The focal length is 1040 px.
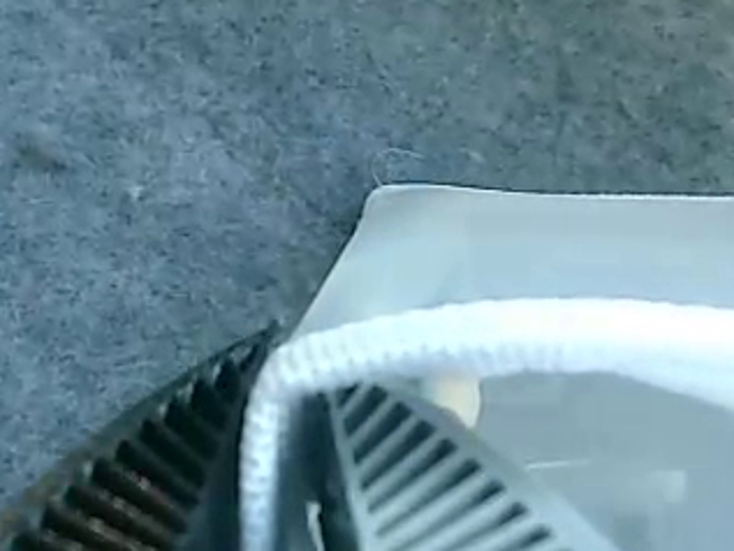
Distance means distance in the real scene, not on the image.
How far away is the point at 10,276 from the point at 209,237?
0.057 meters

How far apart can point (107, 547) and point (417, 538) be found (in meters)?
0.028

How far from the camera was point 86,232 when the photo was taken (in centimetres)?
30.0

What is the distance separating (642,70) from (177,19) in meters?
0.155

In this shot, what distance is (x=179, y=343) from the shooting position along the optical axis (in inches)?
11.67

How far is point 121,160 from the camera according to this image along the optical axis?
1.008ft

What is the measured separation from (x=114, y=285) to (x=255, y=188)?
0.051 m

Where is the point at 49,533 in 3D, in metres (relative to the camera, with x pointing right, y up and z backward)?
(-0.029, -0.023, -0.094)

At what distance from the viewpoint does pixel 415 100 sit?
33.2 cm

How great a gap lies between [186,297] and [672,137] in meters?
0.167

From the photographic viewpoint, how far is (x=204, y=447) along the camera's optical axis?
4.44 inches

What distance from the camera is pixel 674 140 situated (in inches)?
13.65

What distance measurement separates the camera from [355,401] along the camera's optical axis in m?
0.115

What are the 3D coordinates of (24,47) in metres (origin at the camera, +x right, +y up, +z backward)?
(-0.104, 0.069, -0.311)

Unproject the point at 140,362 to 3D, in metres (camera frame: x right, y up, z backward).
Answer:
(-0.064, -0.024, -0.293)

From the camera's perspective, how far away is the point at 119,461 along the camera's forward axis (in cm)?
10.7

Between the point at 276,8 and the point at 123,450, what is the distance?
0.808 feet

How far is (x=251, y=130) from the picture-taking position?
0.318 m
